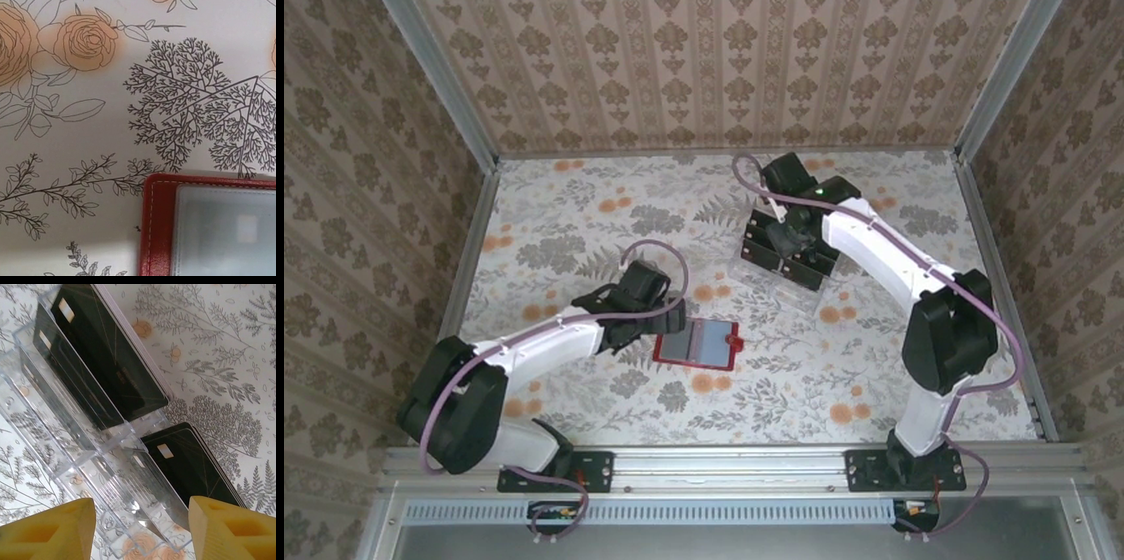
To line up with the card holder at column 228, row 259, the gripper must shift right.
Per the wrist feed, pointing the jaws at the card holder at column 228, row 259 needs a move down.
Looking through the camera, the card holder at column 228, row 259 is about 5.5 inches away.
